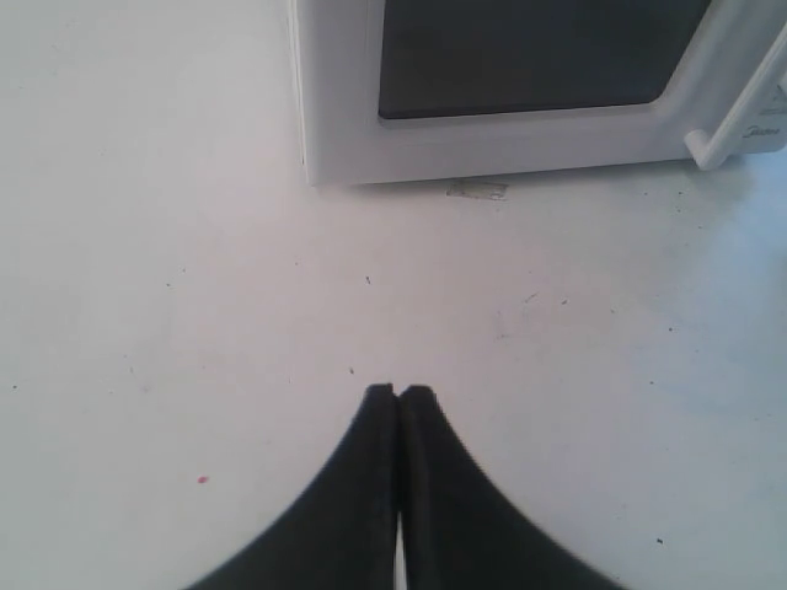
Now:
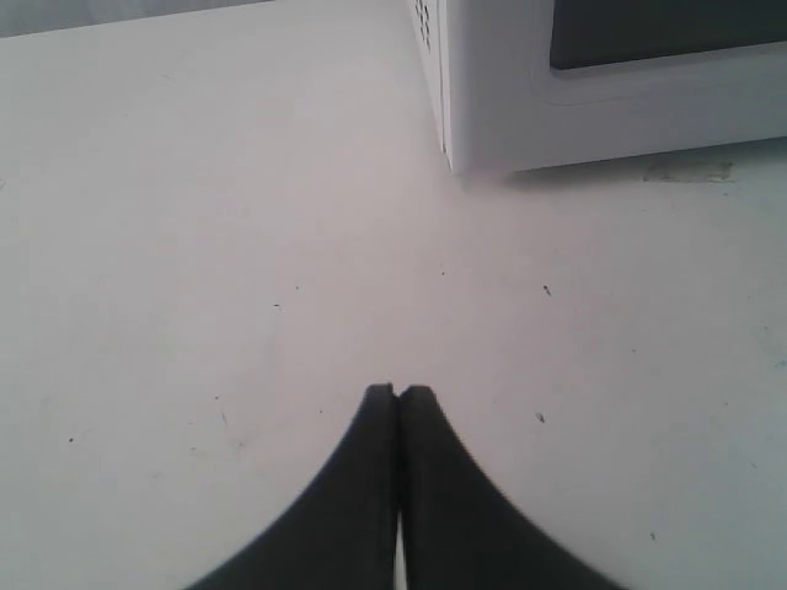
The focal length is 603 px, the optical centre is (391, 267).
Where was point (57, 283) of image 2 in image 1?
out of view
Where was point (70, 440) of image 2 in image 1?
[15, 387]
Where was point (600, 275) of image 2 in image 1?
[405, 270]
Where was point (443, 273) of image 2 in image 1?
[296, 263]
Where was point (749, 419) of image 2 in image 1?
[473, 372]
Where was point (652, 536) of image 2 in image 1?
hidden
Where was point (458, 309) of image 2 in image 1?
[305, 292]
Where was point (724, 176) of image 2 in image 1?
[501, 195]
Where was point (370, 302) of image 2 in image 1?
[241, 284]
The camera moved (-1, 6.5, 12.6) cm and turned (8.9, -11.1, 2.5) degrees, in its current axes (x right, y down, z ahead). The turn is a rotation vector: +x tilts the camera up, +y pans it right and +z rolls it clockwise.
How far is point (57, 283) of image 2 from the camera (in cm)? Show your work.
Match in image 1: out of view, so can't triangulate
Estimated depth ≈ 35.6 cm
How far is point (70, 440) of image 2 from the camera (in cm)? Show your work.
Match in image 1: (15, 387)
Lens distortion: small
With the camera's turn undone = (15, 387) rotated by (-8.9, 11.1, -2.5) degrees = (156, 485)
Parallax in x = 156 − 70 = 86 px
Pixels from centre = 156 − 391 = -235 px
Depth = (focal length × move right − pixels from centre × move ahead) ÷ parallax = (603 × (-1) − (-235) × 12.6) ÷ 86 = (-603 − (-2961)) ÷ 86 = 2358 ÷ 86 = 27.4 cm
